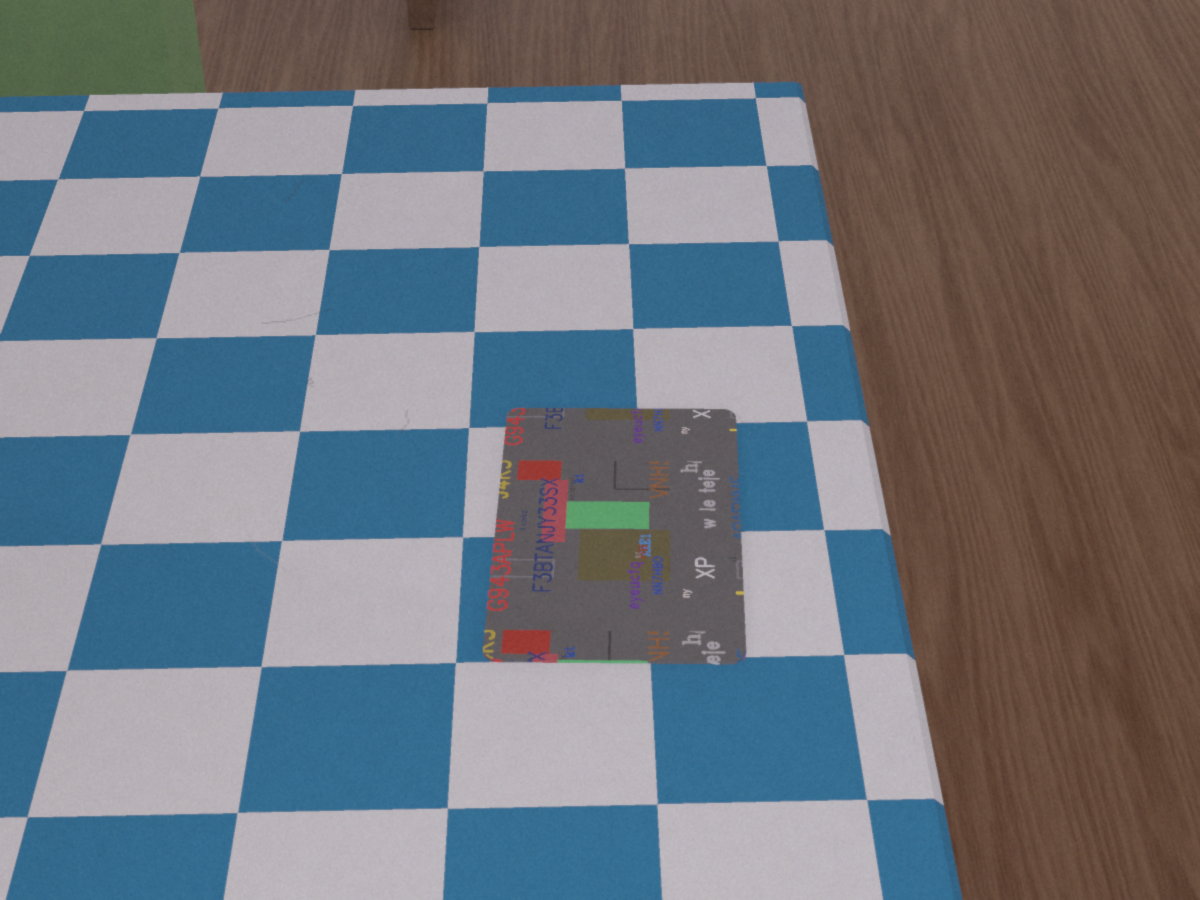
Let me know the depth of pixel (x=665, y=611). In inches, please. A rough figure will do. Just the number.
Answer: 17
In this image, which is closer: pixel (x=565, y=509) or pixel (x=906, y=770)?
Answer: pixel (x=906, y=770)
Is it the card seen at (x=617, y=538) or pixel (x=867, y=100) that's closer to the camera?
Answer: card seen at (x=617, y=538)
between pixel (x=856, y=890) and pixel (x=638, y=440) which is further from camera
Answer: pixel (x=638, y=440)
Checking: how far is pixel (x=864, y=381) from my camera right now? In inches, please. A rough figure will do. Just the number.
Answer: 82
